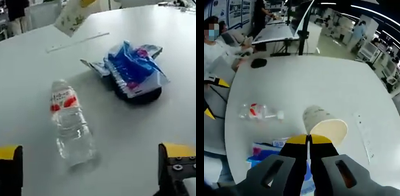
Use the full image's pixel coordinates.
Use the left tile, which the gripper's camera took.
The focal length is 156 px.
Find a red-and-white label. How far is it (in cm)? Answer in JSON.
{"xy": [64, 100], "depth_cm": 23.9}
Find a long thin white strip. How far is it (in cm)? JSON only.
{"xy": [73, 44], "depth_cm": 62.7}
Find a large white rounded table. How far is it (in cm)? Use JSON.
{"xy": [26, 87], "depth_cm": 39.6}
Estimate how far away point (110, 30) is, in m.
0.733
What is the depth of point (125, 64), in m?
0.321
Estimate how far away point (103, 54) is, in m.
0.503
